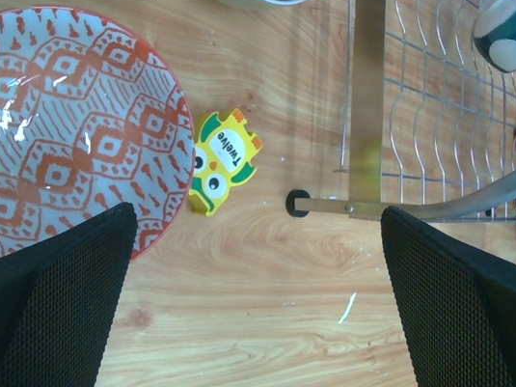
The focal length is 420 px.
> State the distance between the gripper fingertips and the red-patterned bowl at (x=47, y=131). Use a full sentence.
The red-patterned bowl is located 12.9 cm from the end effector's fingertips.
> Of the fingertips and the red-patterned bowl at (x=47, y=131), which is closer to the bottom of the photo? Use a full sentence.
The fingertips are nearer the bottom of the photo than the red-patterned bowl at (x=47, y=131).
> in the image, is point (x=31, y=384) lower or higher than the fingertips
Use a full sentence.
In the image, point (x=31, y=384) appears lower than the fingertips.
